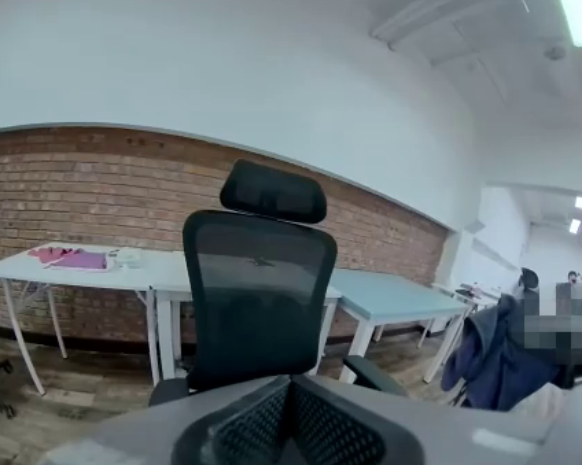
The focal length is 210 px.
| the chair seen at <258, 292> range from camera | 59.6 cm. |
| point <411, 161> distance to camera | 165.7 cm. |
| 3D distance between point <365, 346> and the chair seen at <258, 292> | 57.4 cm. |
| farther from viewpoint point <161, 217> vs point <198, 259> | Point <161, 217>. |
